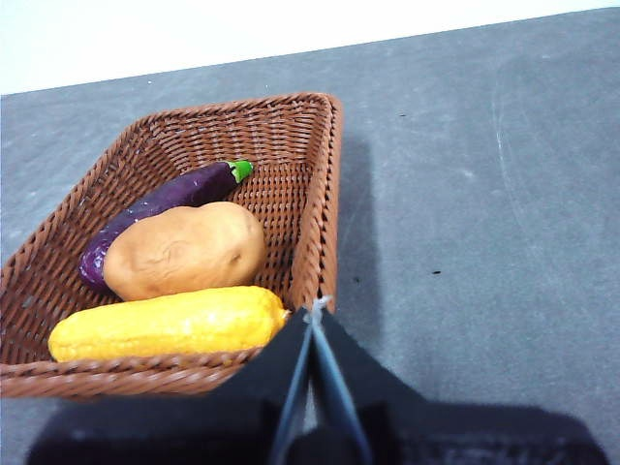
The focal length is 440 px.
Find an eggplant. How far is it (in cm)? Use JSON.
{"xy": [201, 186], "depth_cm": 33.3}
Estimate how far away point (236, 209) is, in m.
0.26
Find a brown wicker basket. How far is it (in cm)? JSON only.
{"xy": [287, 135], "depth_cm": 40.1}
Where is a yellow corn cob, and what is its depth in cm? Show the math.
Location: (223, 319)
Edges: (52, 331), (285, 314)
Apparent size = √((285 - 52)² + (331 - 314)²) = 234 px
Actual size ≈ 12.5 cm
Depth = focal length × actual size / apparent size = 440 × 12.5 / 234 = 23.5 cm
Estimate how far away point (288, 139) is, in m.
0.40
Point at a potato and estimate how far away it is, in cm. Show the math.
Location: (184, 249)
Edges: (104, 260), (264, 238)
Apparent size = √((264 - 104)² + (260 - 238)²) = 162 px
Actual size ≈ 9.0 cm
Depth = focal length × actual size / apparent size = 440 × 9.0 / 162 = 24.4 cm
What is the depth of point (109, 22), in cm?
68.6
